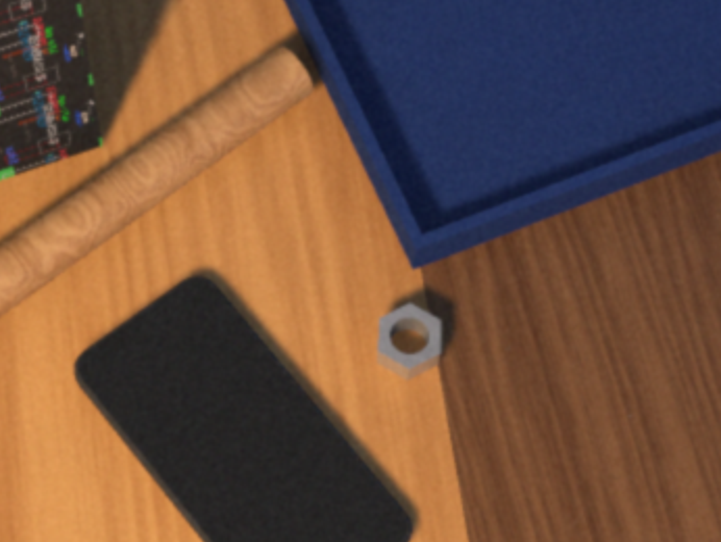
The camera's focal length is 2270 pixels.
Depth of the nut at (415, 324) from the viewer (metres)? No need to be exact. Answer in a sentence. The camera sees the nut at (415, 324) at a depth of 0.95 meters.
At what distance from the camera does the phone at (242, 453) appear (metres)? No need to be exact. Answer in a sentence. By my estimate, the phone at (242, 453) is 0.93 meters from the camera.
Tell me how far into the scene point (240, 390) sits, measured from the camera. I need it in metres. No need to be exact. Answer in a sentence. The scene depth at point (240, 390) is 0.94 meters.
please estimate depth for point (201, 328)
I need it in metres. No need to be exact. Answer in a sentence. Point (201, 328) appears at a camera distance of 0.95 meters.
Estimate depth: point (153, 384). I need it in metres. No need to be exact. Answer in a sentence. Point (153, 384) sits 0.94 meters from the camera.
What's the camera depth reading for point (382, 7) (metres)? No need to be exact. Answer in a sentence. Point (382, 7) sits 1.02 meters from the camera.
I need the actual distance from the phone at (242, 453) to the nut at (415, 324), not the on-screen one. I need it in metres. No need to be exact. Answer in a sentence. The nut at (415, 324) lies at a distance from the phone at (242, 453) of about 0.09 meters.
What is the distance between the camera and point (524, 211) (metres)? No need to be exact. Answer in a sentence. Point (524, 211) sits 0.96 meters from the camera.
